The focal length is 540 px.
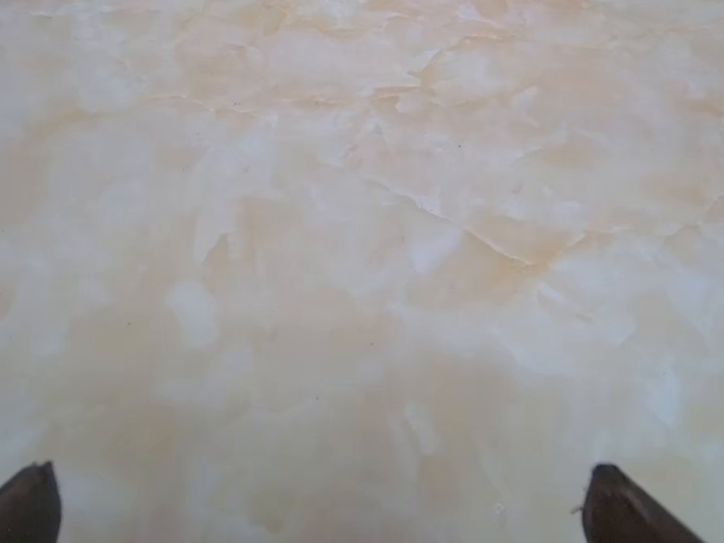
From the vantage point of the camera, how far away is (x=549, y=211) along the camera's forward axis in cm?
22.0

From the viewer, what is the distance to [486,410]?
17.8cm

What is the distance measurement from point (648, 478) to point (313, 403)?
9.8 centimetres

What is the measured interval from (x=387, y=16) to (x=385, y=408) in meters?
0.198

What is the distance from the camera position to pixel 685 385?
0.188 meters

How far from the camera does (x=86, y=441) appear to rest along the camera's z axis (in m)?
0.162

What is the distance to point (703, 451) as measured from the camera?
0.178 meters

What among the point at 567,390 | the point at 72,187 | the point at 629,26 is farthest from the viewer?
the point at 629,26

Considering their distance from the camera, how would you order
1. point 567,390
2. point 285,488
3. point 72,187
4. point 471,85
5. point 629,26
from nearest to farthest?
point 285,488 → point 567,390 → point 72,187 → point 471,85 → point 629,26

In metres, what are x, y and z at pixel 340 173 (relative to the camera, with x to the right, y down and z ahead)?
(-0.010, -0.039, 0.221)

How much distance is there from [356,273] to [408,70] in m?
0.113

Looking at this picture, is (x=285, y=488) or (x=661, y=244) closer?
(x=285, y=488)

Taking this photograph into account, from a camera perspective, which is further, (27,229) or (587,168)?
(587,168)

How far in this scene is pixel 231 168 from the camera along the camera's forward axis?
0.713ft

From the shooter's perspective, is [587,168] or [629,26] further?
[629,26]

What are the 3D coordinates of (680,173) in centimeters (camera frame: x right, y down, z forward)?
(13.2, -4.0, 23.5)

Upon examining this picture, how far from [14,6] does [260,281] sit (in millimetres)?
215

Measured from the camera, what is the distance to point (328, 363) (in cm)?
18.0

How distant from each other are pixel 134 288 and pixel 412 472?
0.107 m

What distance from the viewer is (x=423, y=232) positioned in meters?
0.209

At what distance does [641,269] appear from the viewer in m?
0.209

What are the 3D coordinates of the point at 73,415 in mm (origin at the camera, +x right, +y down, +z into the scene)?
(-87, 39, 164)

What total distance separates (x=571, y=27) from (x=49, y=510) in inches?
11.79
